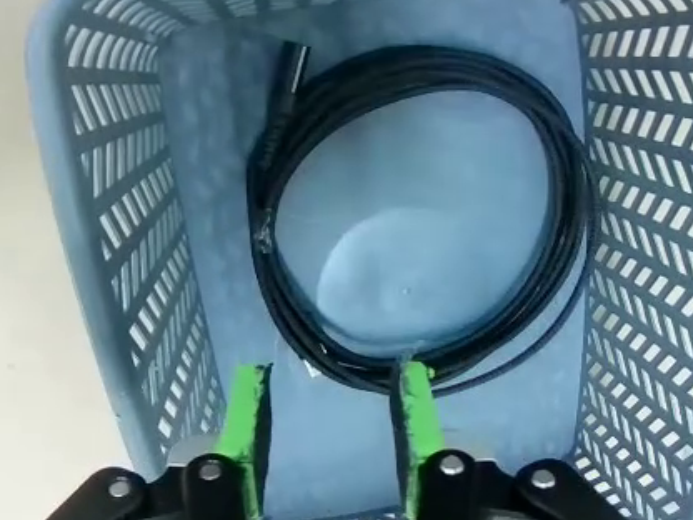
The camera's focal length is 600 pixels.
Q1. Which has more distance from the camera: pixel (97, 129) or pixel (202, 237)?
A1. pixel (202, 237)

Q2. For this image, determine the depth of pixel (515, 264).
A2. around 305 mm

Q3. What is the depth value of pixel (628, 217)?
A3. around 262 mm

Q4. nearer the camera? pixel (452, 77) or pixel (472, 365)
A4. pixel (452, 77)

